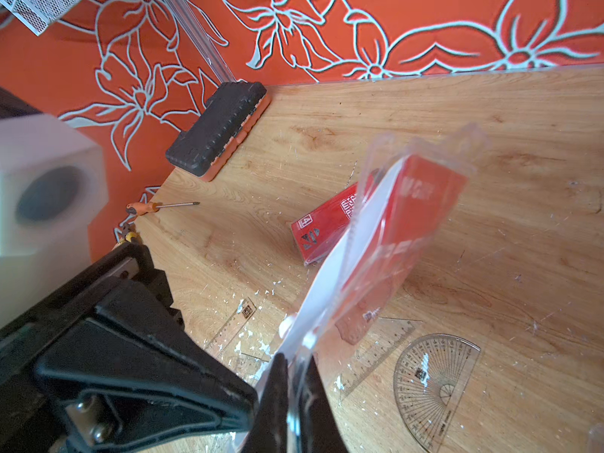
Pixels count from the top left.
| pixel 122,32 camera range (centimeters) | 59.7 |
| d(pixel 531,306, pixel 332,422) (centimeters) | 28.0 |
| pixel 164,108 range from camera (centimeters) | 70.9 |
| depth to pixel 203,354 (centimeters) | 10.4 |
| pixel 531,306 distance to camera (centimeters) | 25.0 |
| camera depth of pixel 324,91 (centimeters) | 57.6 |
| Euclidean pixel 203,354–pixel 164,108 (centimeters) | 79.1 |
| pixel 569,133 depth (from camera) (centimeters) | 30.9 |
